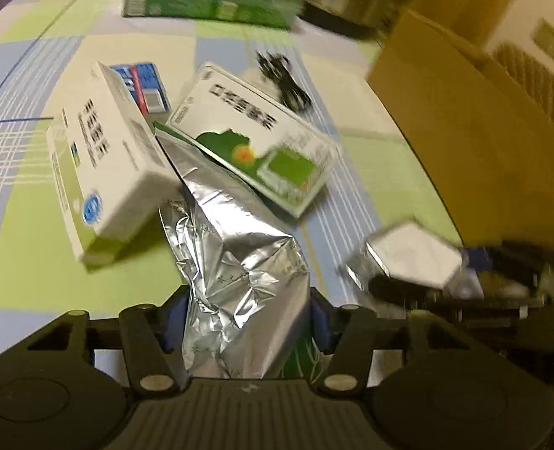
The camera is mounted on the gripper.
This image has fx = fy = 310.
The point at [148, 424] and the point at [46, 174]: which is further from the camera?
the point at [46, 174]
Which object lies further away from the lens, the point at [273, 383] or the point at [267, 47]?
the point at [267, 47]
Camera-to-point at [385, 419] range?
4.9 cm
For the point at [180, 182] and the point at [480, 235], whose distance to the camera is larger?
the point at [480, 235]
